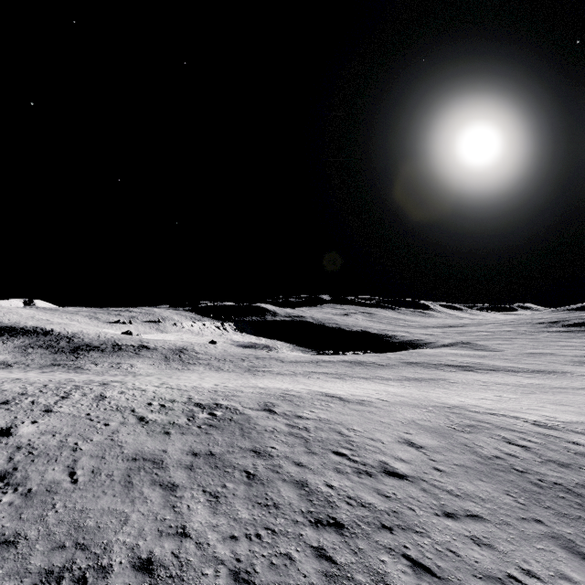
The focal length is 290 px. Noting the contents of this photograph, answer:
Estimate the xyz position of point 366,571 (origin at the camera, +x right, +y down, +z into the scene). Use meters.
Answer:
(1.70, 6.35, 6.66)

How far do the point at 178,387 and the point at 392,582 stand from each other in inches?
861

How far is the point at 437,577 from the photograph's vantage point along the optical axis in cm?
654

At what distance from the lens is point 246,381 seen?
1246 inches

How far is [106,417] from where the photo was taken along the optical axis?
15.5 m

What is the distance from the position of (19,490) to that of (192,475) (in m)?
5.20

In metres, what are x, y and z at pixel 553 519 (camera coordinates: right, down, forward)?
(7.51, 6.54, 8.42)

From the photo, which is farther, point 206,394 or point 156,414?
point 206,394

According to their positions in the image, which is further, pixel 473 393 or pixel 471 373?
pixel 471 373

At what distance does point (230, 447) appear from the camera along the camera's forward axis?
12422mm

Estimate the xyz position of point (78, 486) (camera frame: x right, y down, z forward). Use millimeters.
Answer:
(-6962, 6309, 9500)

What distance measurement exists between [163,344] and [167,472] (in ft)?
219

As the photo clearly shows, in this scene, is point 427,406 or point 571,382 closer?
point 427,406

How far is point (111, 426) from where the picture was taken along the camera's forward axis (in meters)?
14.2

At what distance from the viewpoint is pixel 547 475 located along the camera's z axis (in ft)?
35.2

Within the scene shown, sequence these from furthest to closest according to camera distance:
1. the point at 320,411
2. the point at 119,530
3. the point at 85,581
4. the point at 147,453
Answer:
the point at 320,411
the point at 147,453
the point at 119,530
the point at 85,581

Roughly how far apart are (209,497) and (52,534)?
3.95 m

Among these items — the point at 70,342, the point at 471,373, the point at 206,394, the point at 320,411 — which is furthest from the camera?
the point at 70,342

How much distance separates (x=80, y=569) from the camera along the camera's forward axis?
21.6 ft

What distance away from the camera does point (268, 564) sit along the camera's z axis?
22.3 ft

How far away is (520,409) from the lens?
2008 cm

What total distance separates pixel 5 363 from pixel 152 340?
29.2 metres

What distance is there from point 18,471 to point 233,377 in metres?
25.9
